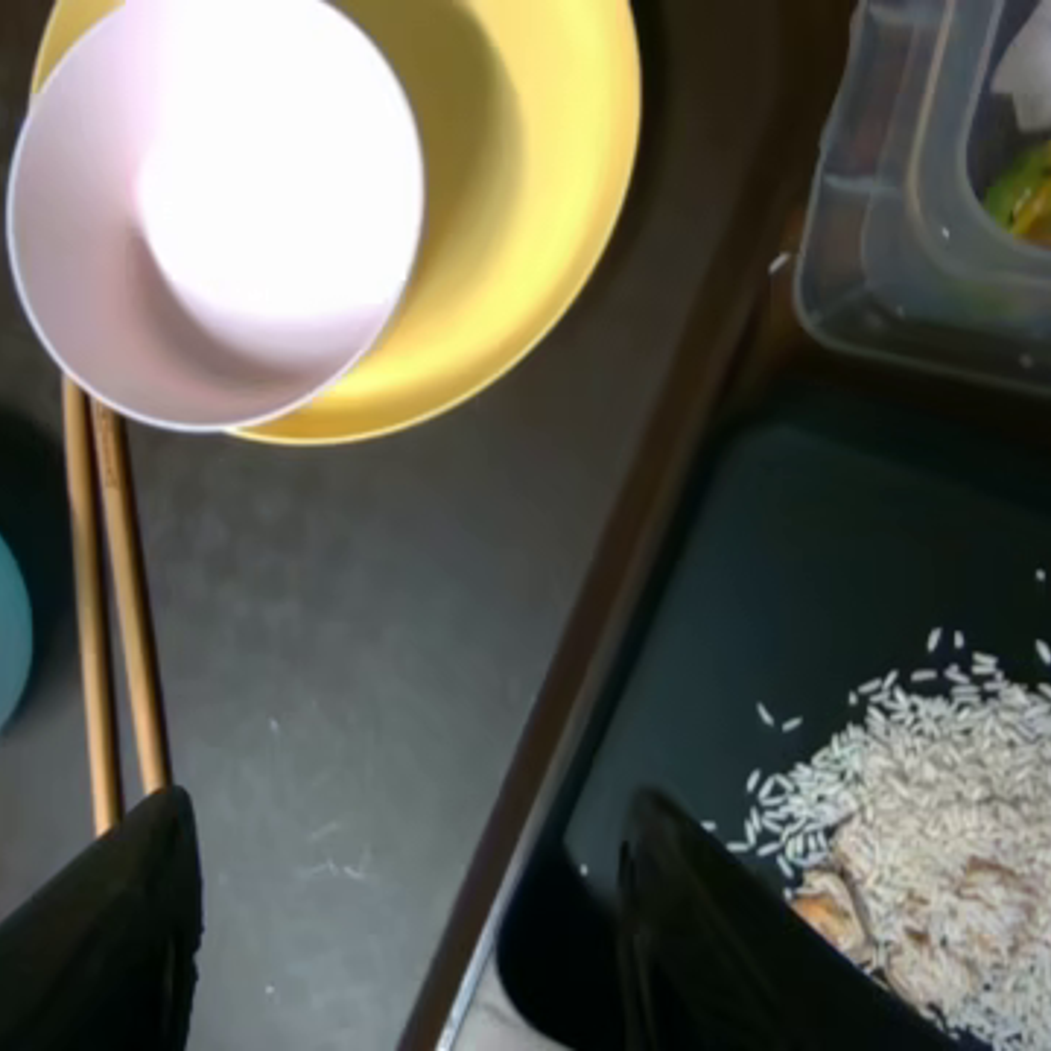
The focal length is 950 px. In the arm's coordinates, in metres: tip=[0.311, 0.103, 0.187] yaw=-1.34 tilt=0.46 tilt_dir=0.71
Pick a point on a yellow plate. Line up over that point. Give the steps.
Yellow plate: at (518, 68)
Spot straight below the gripper: (543, 622)
Offset right in the image: about -0.007 m
Offset up in the image: about 0.162 m
Image right, in the arm's axes = (cos(yaw), sin(yaw)) = (cos(-1.34), sin(-1.34)) = (0.229, -0.973)
Image up, in the arm's axes = (-sin(yaw), cos(yaw)) = (0.973, 0.229)
Move = offset right * image right + offset up * image up = -0.007 * (0.229, -0.973) + 0.162 * (0.973, 0.229) = (0.156, 0.044) m
Goal = tip + move = (0.311, 0.103) + (0.156, 0.044) = (0.467, 0.147) m
Distance to move = sqrt(0.156^2 + 0.044^2) = 0.162 m
Lined up before the move (within 0.02 m)? 0.162 >= 0.02, so no
